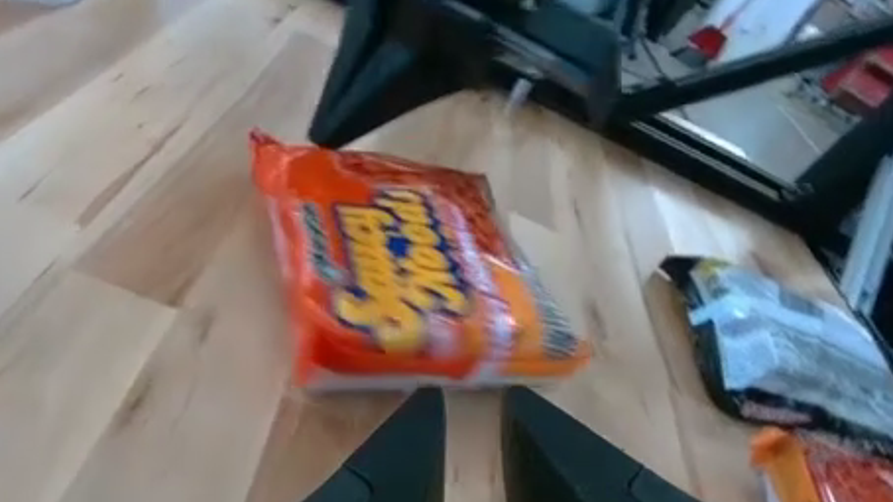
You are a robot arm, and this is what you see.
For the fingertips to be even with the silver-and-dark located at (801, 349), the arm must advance 212 mm.
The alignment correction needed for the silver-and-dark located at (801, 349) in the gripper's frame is 191 mm to the right and 81 mm down.
